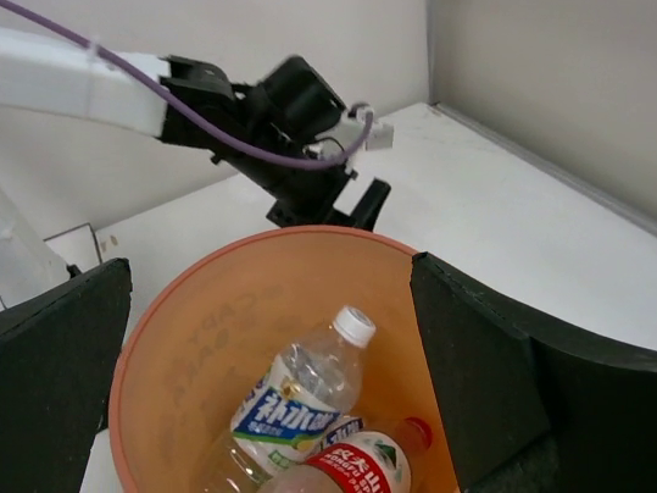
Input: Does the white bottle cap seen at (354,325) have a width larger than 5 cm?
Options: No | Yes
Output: No
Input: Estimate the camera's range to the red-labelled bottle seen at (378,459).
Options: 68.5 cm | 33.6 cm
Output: 33.6 cm
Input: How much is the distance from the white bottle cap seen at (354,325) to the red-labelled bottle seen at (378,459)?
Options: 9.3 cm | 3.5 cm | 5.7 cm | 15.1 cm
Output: 9.3 cm
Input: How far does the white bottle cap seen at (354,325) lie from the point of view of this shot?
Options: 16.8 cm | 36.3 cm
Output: 36.3 cm
